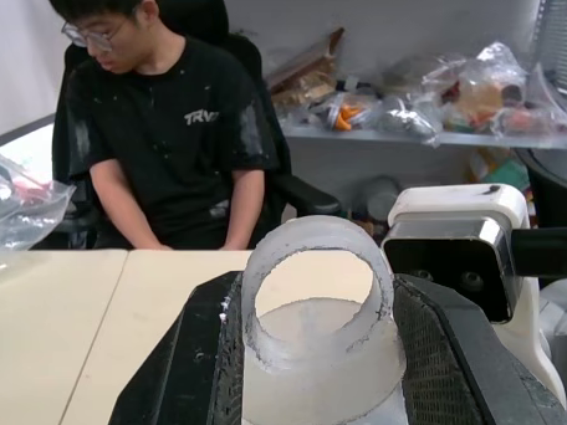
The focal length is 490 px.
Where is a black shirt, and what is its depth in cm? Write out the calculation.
Pixel: (180, 127)
Edges: (72, 170), (267, 128)
Size in pixels = √((267 − 72)² + (170 − 128)²) = 199 px
Real size ≈ 43.5 cm
Distance from the camera = focal length × real size ÷ size in pixels = 490 × 43.5 ÷ 199 = 107.1 cm
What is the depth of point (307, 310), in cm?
11.6
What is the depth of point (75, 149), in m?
1.061
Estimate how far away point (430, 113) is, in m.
1.398
